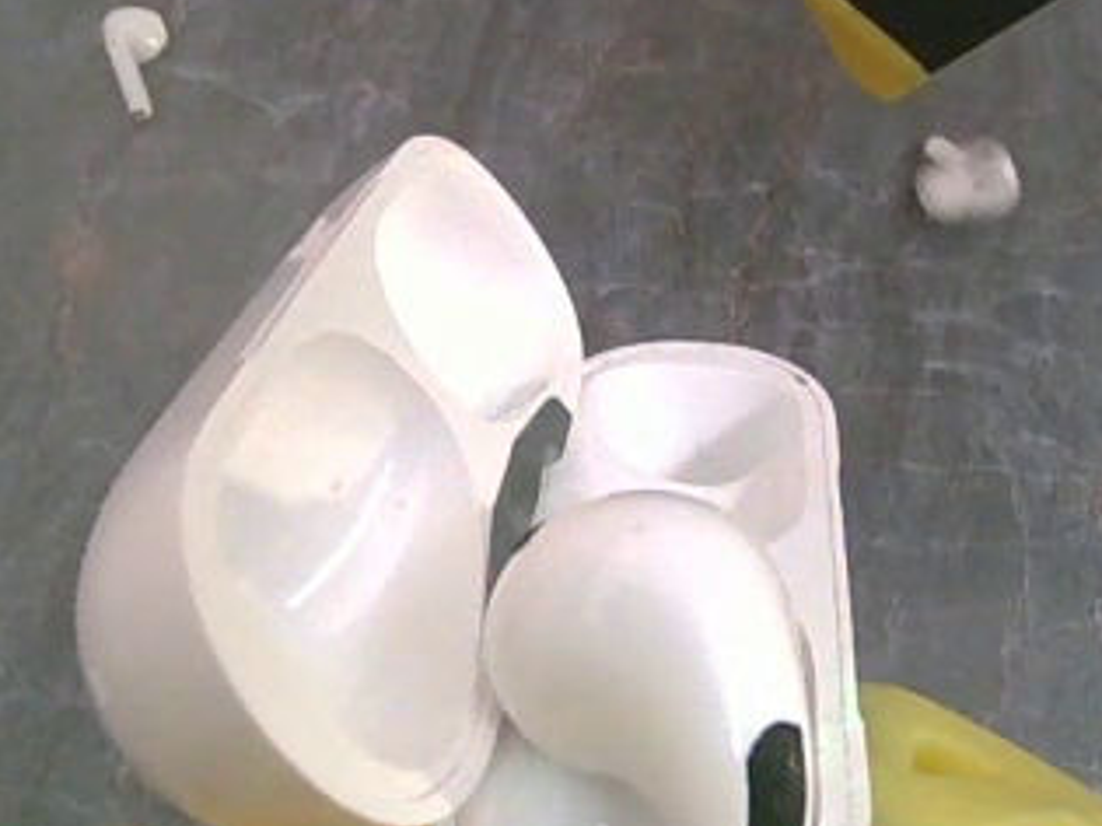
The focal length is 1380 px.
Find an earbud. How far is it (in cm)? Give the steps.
Pixel: (641, 642)
Edge pixels: (584, 769), (786, 595)
Span in pixels = sqrt((786 - 584)^2 + (769 - 595)^2) = 267 px
Actual span ≈ 1.3 cm
Distance from the camera = focal length * actual span / span in pixels = 1380 * 1.3 / 267 = 6.7 cm
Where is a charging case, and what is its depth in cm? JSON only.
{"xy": [306, 526], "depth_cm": 6.6}
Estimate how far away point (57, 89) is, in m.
0.366
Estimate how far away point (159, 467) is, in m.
0.062
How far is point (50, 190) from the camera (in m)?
0.349
